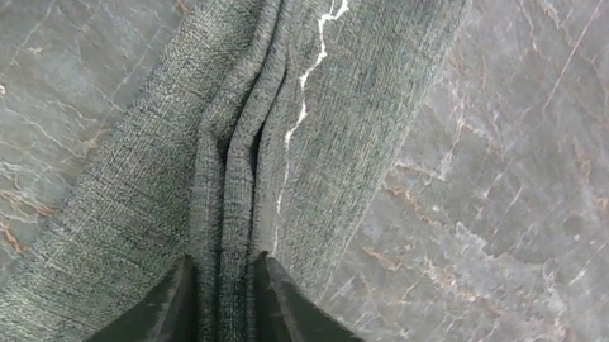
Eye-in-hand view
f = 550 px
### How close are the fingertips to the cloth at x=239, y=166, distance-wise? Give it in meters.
About 0.034 m.

